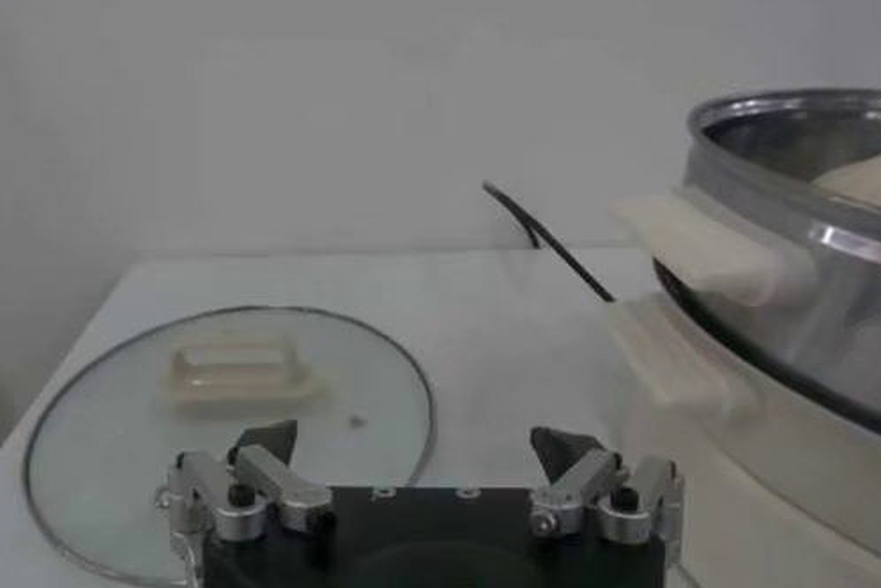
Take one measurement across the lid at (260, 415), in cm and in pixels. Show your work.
True size ≈ 28.3 cm
Endpoints: (35, 516), (405, 351)
Apparent size = √((405 − 35)² + (516 − 351)²) = 405 px
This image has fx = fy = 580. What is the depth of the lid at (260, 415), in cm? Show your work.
Depth = focal length × true size / apparent size = 580 × 28.3 / 405 = 40.5 cm
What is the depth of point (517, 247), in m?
0.671
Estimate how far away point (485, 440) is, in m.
0.415
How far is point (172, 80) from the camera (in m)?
0.560
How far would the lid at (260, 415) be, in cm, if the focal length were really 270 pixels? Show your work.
Depth = focal length × true size / apparent size = 270 × 28.3 / 405 = 18.9 cm
